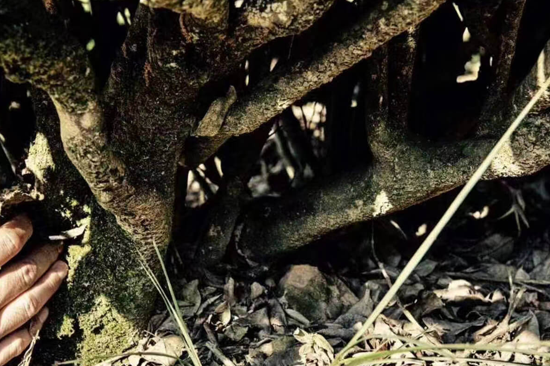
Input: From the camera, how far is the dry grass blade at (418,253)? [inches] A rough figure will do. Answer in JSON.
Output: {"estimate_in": 22}
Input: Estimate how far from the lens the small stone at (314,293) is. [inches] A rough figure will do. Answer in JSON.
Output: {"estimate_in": 30}
